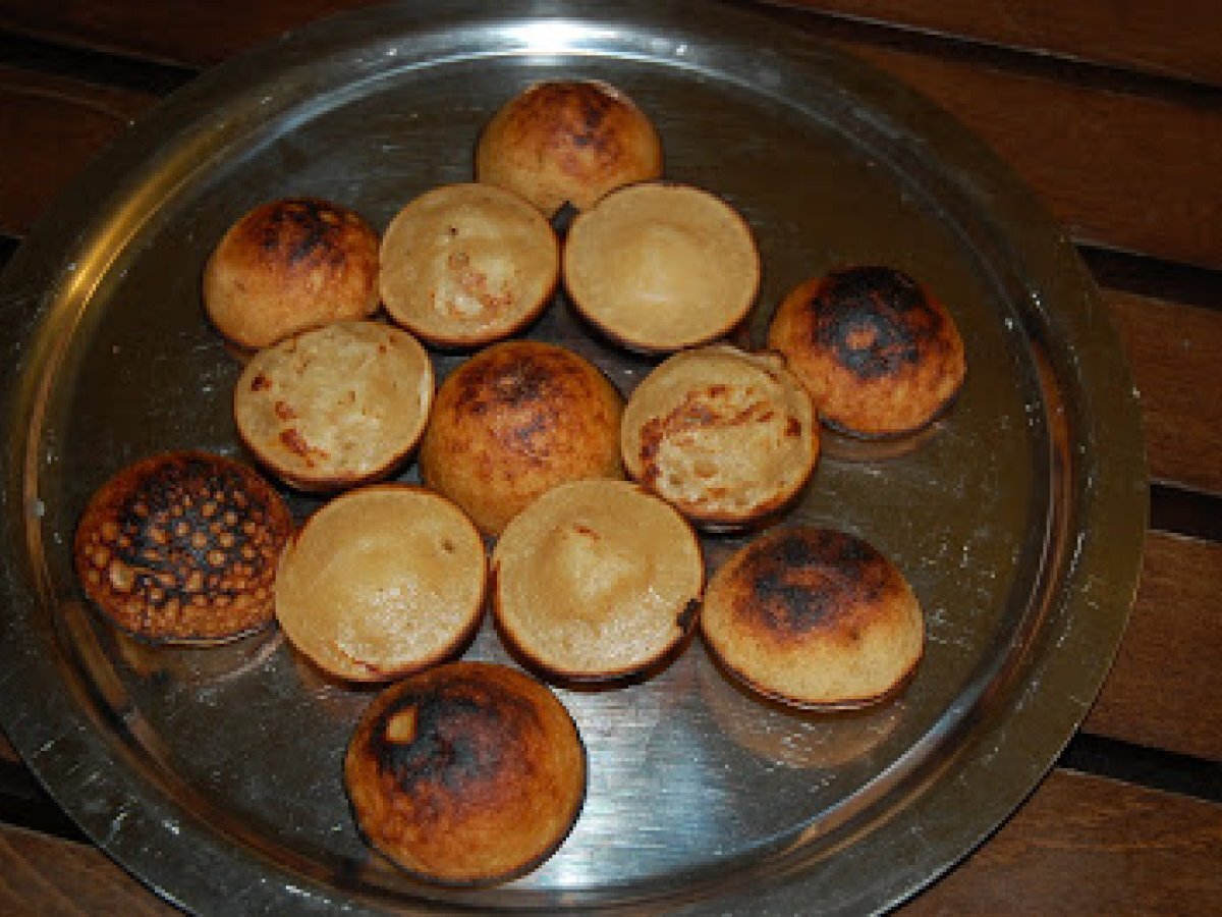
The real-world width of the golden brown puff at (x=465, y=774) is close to 1.9 inches.
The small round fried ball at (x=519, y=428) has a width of 1.8 inches.
